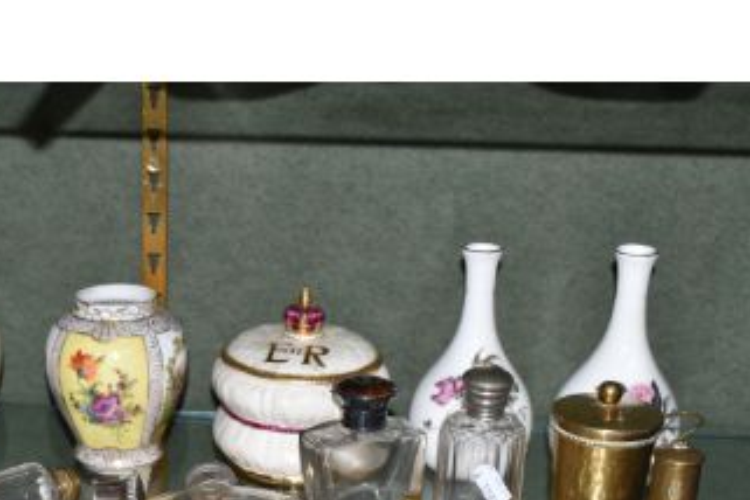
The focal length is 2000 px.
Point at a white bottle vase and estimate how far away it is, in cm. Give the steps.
Position in the image: (468, 351)
Endpoints: (433, 468), (496, 246)
Apparent size = sqrt((496 - 433)^2 + (468 - 246)^2) = 231 px
Real size ≈ 15.6 cm
Depth = focal length * real size / apparent size = 2000 * 15.6 / 231 = 135.1 cm
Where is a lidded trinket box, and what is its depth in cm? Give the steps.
Position in the image: (283, 389)
Endpoints: (232, 461), (328, 325)
Apparent size = sqrt((328 - 232)^2 + (461 - 325)^2) = 166 px
Real size ≈ 11.1 cm
Depth = focal length * real size / apparent size = 2000 * 11.1 / 166 = 133.7 cm
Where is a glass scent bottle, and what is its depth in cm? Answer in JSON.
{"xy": [480, 461], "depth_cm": 130.4}
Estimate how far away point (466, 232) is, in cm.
141.6
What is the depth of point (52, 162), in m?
1.434
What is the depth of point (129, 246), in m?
1.448
